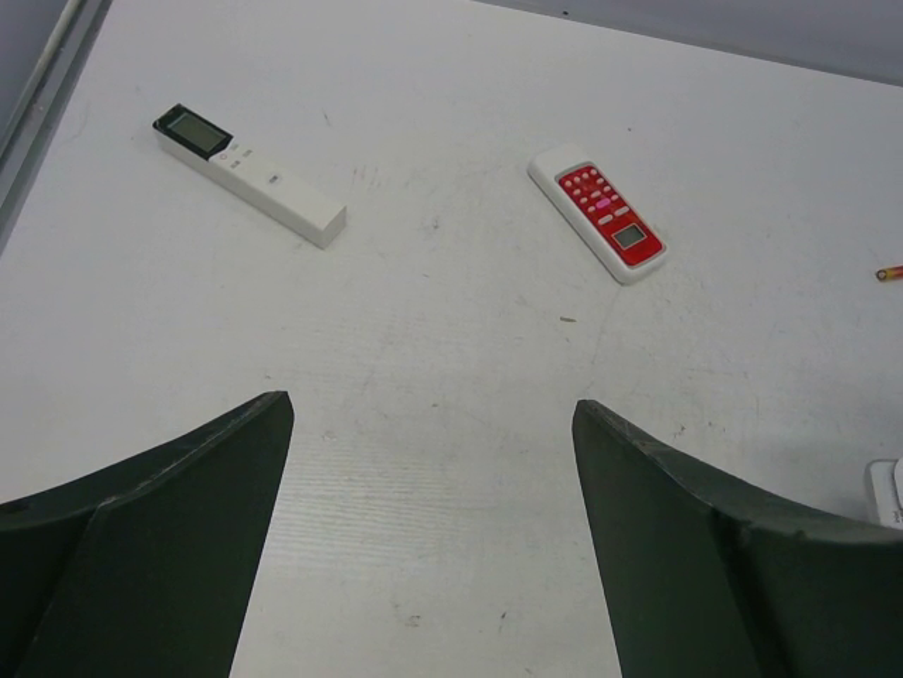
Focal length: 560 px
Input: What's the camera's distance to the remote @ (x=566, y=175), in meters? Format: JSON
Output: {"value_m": 0.456}
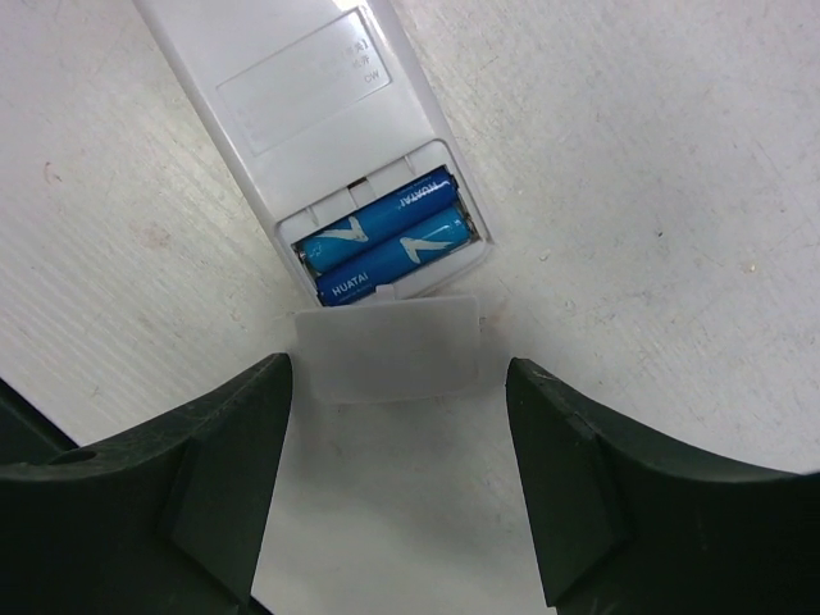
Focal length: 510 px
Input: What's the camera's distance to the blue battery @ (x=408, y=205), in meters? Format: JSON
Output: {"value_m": 0.130}
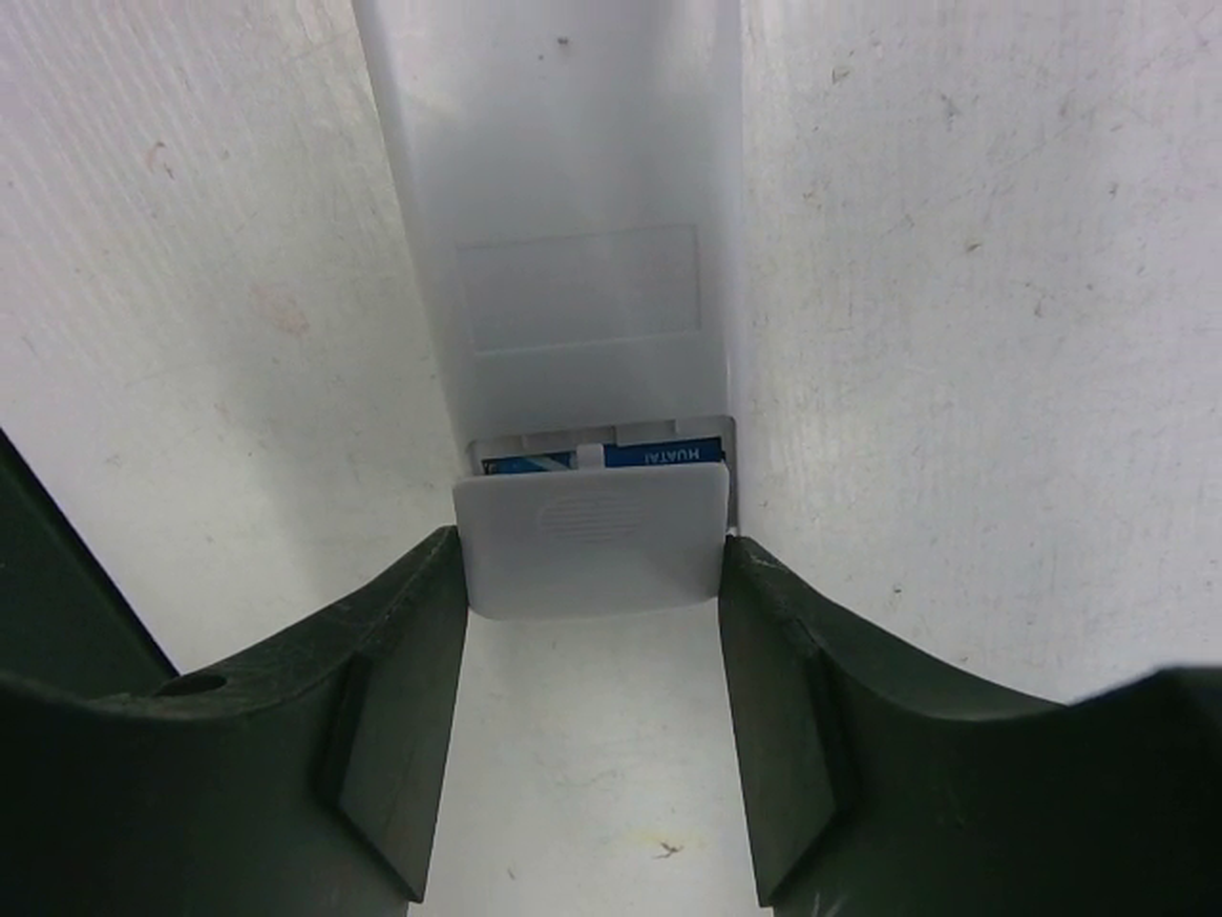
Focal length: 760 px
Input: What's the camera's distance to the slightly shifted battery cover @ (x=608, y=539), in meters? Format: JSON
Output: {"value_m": 0.141}
